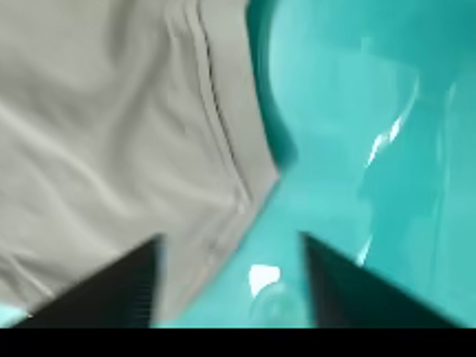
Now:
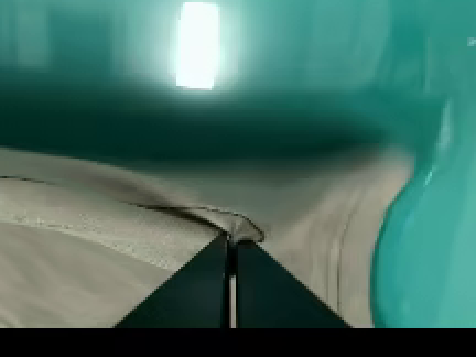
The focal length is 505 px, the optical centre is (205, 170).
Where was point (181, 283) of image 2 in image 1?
on the gripper
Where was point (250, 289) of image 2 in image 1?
on the gripper
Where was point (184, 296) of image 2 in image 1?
on the gripper
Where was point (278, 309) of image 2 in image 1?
on the gripper
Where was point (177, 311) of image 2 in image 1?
on the gripper
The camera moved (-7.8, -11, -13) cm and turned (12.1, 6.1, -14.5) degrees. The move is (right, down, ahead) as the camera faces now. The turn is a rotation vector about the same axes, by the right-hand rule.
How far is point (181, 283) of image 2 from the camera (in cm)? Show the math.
In image 1: it moves with the camera, so can't triangulate
Depth ≈ 12.5 cm
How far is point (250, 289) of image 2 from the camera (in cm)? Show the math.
In image 1: it moves with the camera, so can't triangulate
Depth ≈ 12.4 cm
